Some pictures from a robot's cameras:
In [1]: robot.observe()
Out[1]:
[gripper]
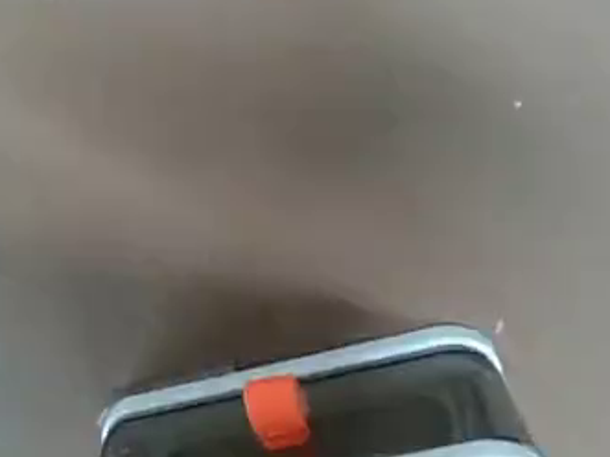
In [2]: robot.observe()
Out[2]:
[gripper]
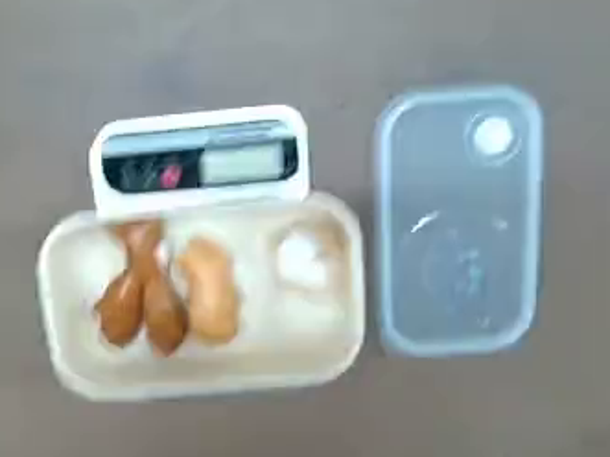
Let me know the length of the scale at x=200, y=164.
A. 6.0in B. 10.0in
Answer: A.
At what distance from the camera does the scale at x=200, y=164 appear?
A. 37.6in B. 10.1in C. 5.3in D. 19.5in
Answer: D.
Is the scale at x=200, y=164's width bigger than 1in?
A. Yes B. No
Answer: A.
